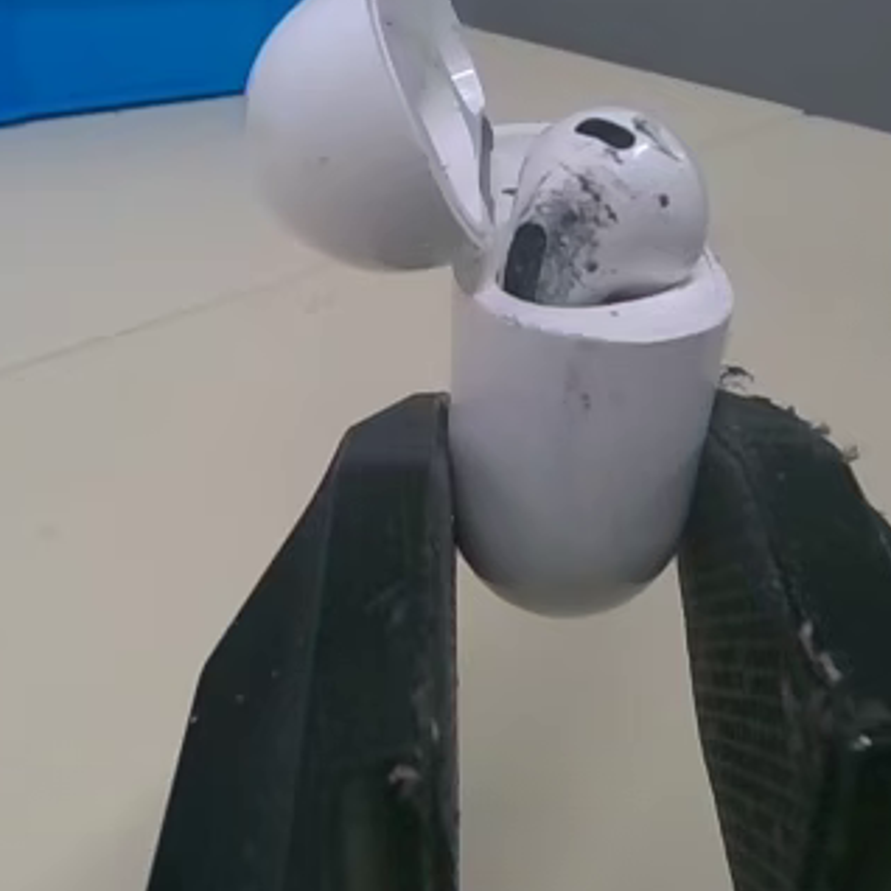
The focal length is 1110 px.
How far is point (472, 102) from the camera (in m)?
0.082
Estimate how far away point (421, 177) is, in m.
0.073
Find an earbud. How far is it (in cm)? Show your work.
Location: (615, 203)
Opposite edges: (603, 110), (603, 304)
Size in pixels = 304 - 110 = 194 px
True size: about 1.4 cm
Depth = focal length * true size / size in pixels = 1110 * 1.4 / 194 = 8.0 cm
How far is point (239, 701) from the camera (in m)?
0.063
